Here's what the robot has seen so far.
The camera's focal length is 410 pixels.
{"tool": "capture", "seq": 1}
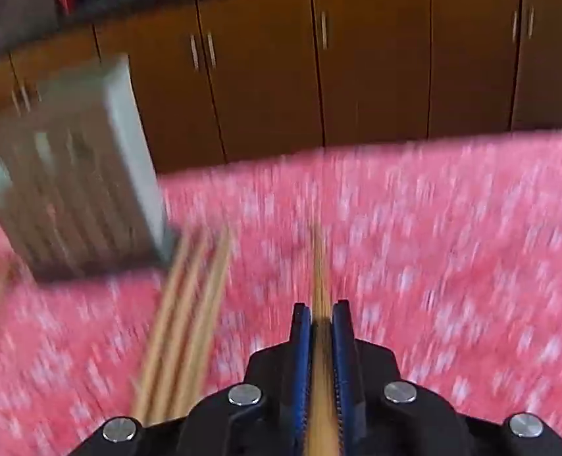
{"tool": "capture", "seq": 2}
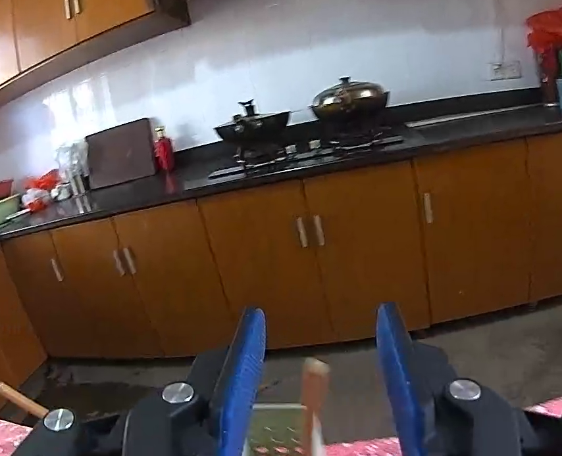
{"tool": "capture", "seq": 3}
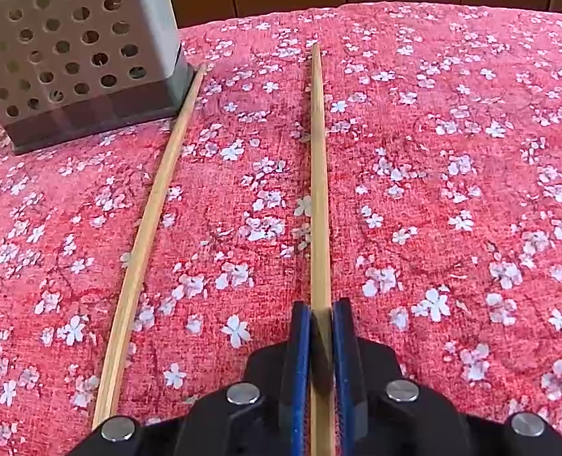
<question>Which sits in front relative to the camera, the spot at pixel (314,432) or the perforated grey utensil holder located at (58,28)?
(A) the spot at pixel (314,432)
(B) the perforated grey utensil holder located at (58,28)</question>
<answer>(A) the spot at pixel (314,432)</answer>
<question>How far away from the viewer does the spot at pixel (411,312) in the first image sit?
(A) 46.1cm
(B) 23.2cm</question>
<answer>(B) 23.2cm</answer>
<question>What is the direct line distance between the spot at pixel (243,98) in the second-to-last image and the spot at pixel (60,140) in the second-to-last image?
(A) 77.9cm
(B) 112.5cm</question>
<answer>(B) 112.5cm</answer>
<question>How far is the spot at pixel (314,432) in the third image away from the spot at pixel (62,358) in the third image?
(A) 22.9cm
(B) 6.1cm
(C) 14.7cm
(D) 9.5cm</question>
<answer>(D) 9.5cm</answer>
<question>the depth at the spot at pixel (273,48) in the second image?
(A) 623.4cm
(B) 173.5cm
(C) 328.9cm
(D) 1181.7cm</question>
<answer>(B) 173.5cm</answer>
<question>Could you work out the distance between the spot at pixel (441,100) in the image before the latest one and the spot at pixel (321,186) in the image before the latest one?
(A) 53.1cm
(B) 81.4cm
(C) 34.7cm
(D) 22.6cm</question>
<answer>(B) 81.4cm</answer>
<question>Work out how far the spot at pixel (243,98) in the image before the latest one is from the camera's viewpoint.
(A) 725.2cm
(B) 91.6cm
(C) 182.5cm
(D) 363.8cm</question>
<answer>(C) 182.5cm</answer>
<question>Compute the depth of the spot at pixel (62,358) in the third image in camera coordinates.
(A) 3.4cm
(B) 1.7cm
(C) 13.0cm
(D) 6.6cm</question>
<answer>(C) 13.0cm</answer>
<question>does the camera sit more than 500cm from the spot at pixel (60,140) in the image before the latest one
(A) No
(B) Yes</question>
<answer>(A) No</answer>
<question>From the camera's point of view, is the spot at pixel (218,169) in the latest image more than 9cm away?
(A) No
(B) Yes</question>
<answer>(B) Yes</answer>
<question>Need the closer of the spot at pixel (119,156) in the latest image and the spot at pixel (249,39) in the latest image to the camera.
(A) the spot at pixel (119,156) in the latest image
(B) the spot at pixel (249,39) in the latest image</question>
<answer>(A) the spot at pixel (119,156) in the latest image</answer>
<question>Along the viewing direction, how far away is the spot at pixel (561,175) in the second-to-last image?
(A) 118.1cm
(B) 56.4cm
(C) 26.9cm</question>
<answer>(A) 118.1cm</answer>
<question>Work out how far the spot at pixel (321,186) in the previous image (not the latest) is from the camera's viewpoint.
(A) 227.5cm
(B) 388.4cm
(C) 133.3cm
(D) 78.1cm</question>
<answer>(C) 133.3cm</answer>
